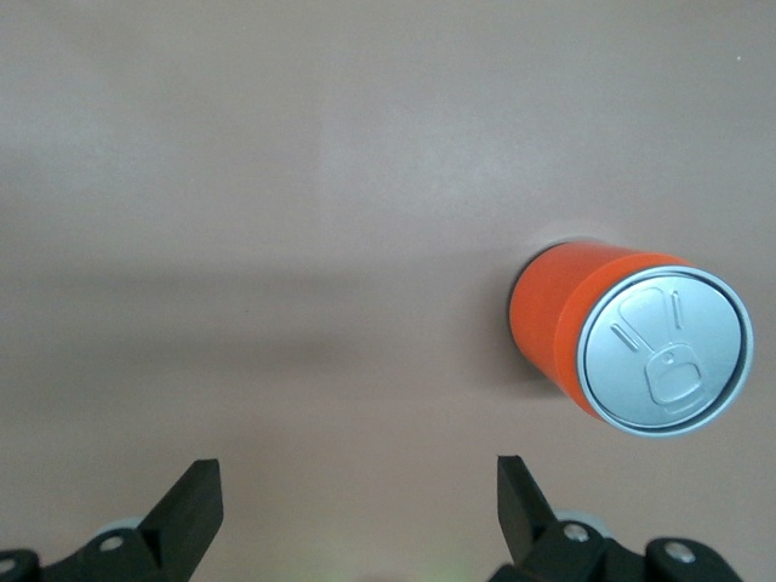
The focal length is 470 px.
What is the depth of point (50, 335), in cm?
61.8
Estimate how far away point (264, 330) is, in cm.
62.3
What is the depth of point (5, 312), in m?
0.612
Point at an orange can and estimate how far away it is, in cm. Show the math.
Location: (643, 336)
Edges: (590, 412), (669, 254)
Size in the image = sqrt((669 - 590)^2 + (412 - 254)^2) = 177 px
True size ≈ 16.5 cm
Distance = focal length * true size / size in the image = 470 * 16.5 / 177 = 43.8 cm
